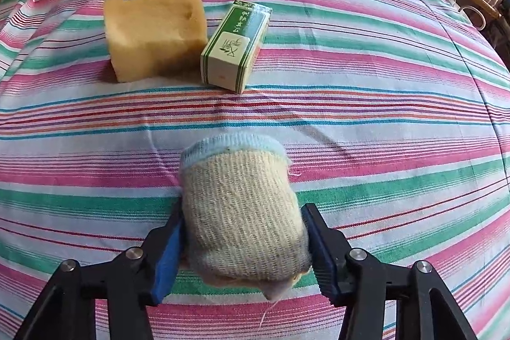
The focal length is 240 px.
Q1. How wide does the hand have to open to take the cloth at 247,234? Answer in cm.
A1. 5 centimeters

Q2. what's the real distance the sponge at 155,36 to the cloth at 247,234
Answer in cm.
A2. 13 centimeters

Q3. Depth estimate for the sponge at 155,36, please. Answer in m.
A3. 0.13 meters

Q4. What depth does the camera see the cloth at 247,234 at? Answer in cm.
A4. 9 centimeters

